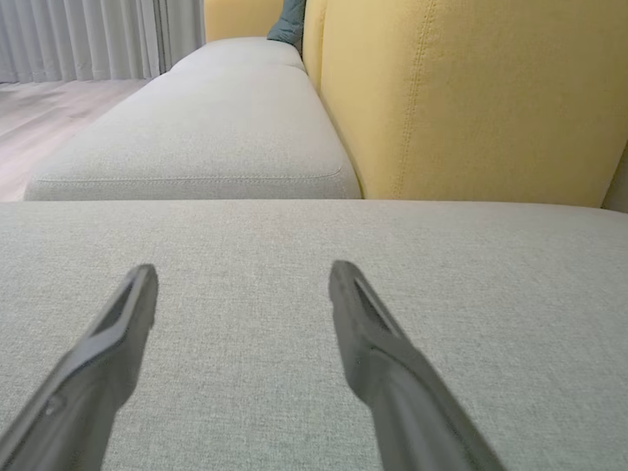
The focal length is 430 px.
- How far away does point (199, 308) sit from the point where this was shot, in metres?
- The depth is 0.29 metres.
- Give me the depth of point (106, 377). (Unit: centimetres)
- The depth is 7 centimetres.
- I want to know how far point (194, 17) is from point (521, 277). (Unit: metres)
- 3.76 metres or so.
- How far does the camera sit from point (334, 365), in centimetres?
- It's 26 centimetres away.
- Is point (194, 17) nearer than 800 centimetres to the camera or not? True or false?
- true
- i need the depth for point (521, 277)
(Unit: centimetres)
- Depth: 36 centimetres.
